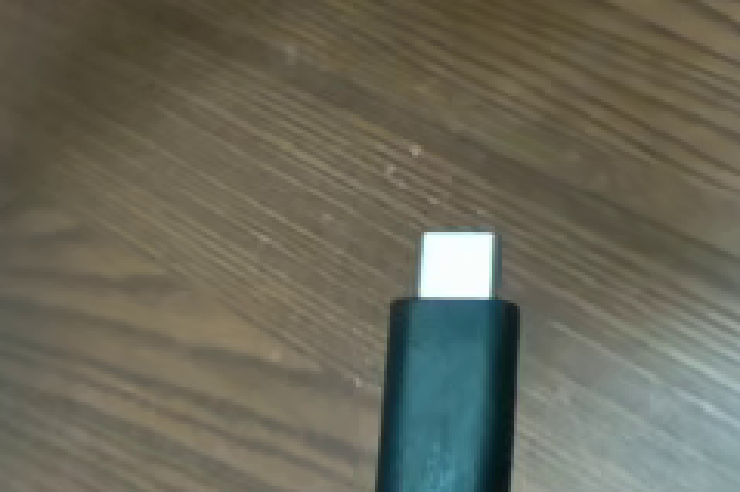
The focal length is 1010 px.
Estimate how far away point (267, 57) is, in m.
0.369
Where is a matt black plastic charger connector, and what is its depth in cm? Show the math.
Location: (456, 329)
Endpoints: (380, 471), (510, 482)
Apparent size = sqrt((510 - 380)**2 + (482 - 471)**2) = 130 px
Physical size ~ 1.2 cm
Depth = focal length * physical size / apparent size = 1010 * 1.2 / 130 = 9.3 cm
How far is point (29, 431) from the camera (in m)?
0.374
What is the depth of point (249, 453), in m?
0.341
